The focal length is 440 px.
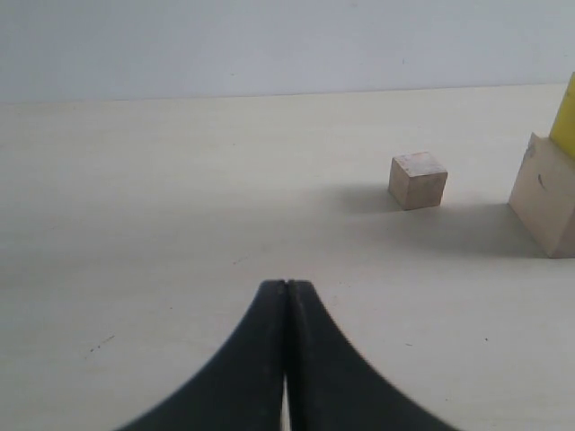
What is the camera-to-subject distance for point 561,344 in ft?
1.02

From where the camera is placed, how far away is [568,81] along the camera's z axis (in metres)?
0.69

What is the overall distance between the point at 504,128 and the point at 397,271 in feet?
1.03

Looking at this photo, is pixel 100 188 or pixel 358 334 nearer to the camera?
pixel 358 334

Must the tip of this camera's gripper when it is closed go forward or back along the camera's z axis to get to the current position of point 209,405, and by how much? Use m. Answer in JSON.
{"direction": "back", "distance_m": 0.056}

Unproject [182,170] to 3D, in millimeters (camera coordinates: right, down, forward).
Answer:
(-117, -29, 502)

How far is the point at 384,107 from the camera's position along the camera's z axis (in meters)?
0.63

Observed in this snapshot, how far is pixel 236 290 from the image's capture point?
35.3 centimetres

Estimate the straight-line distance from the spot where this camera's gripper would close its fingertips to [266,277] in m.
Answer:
0.25

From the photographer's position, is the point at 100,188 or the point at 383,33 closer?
the point at 100,188

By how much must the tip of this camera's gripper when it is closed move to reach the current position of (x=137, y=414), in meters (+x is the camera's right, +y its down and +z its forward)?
(-0.092, 0.102, 0.154)

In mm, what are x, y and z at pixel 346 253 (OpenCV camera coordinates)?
(53, 51, 387)

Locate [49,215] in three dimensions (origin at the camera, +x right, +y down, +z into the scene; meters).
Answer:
(-0.231, 0.020, 0.436)

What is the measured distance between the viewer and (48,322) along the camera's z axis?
0.33 metres

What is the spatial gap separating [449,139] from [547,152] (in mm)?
175

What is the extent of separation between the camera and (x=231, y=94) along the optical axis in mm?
665

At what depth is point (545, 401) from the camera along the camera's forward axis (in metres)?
0.28

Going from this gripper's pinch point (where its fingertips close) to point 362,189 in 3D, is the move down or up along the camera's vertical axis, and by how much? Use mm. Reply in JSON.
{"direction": "up", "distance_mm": 38}

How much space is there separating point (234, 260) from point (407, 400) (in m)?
0.32

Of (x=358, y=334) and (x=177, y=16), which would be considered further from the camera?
(x=177, y=16)

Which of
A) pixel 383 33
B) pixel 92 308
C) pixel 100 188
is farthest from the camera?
pixel 383 33

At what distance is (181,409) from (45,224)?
42.2 cm

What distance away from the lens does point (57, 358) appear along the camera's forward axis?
0.31 meters

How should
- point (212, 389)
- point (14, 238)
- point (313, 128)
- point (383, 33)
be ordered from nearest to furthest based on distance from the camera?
point (212, 389) → point (14, 238) → point (313, 128) → point (383, 33)

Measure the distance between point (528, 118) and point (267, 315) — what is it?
61.4 centimetres

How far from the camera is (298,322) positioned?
0.09 metres

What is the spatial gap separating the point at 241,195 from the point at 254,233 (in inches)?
2.53
